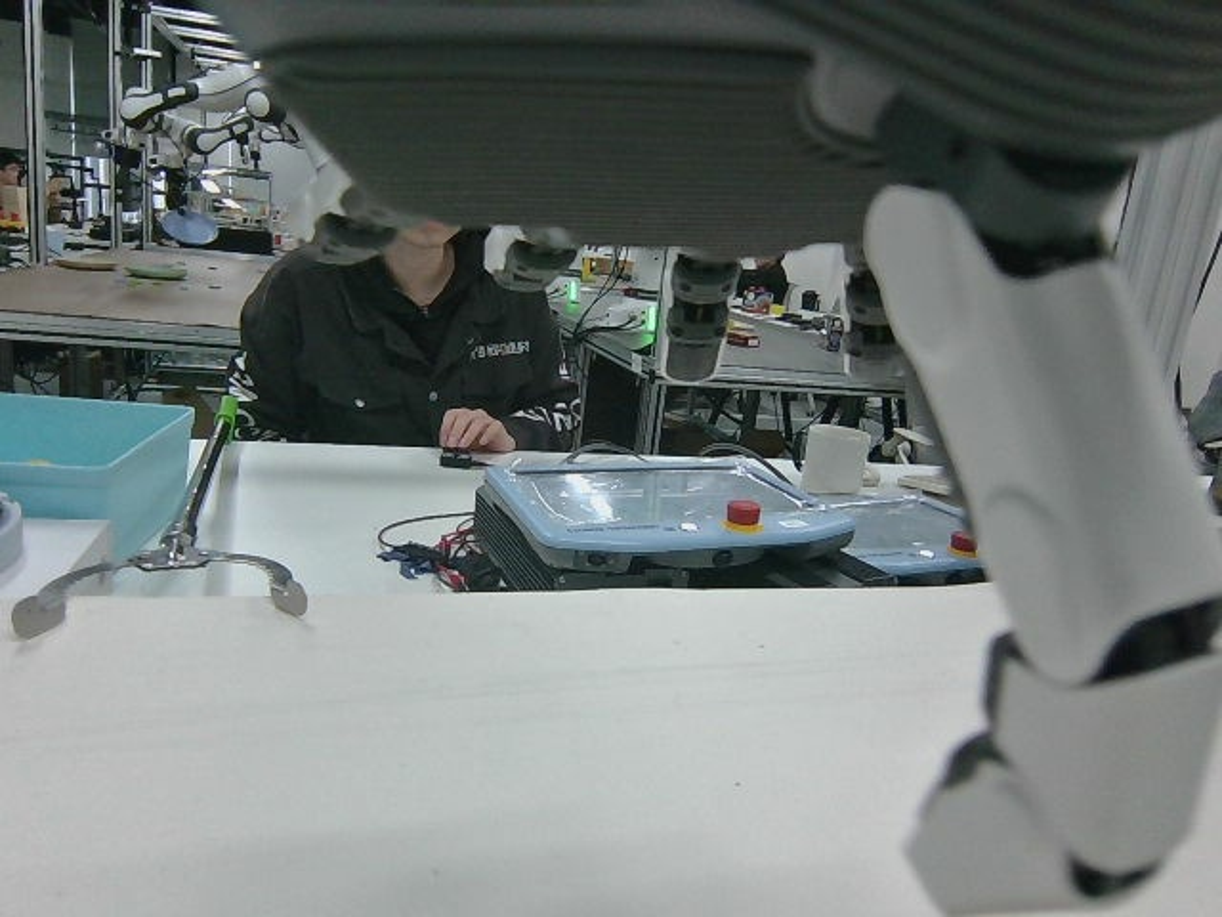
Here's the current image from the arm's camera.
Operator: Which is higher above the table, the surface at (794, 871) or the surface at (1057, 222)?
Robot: surface at (1057, 222)
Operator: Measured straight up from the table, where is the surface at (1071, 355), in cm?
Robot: 24
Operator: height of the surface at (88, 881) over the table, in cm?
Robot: 0
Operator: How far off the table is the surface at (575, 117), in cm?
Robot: 26
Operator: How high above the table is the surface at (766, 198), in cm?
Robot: 25
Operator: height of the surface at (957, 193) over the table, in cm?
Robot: 26
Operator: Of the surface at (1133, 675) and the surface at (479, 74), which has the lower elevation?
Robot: surface at (1133, 675)
